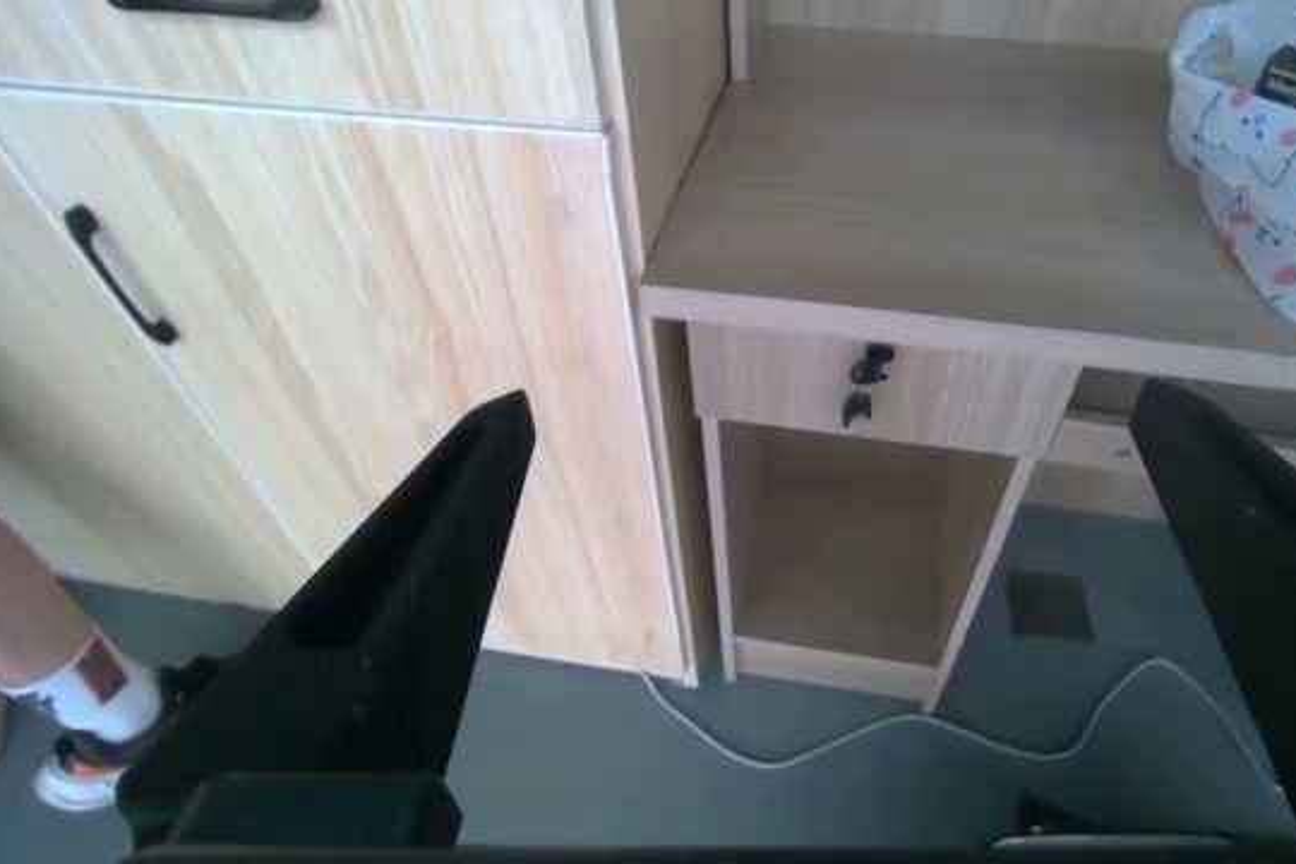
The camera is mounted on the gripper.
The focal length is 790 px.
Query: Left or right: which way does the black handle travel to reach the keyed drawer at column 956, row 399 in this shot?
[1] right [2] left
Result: [1] right
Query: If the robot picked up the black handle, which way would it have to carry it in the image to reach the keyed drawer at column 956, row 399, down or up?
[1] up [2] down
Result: [2] down
